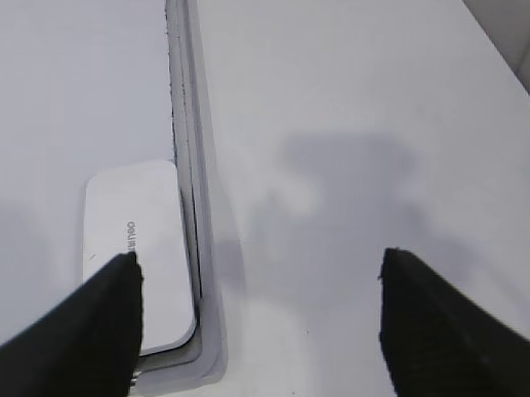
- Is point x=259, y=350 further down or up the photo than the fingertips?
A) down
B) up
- A
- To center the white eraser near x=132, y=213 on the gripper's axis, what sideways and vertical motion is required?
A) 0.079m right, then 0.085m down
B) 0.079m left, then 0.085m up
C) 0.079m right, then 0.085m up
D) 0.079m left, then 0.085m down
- D
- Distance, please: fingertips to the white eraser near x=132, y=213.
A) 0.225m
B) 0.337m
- A
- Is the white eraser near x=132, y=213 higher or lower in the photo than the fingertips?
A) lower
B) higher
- B
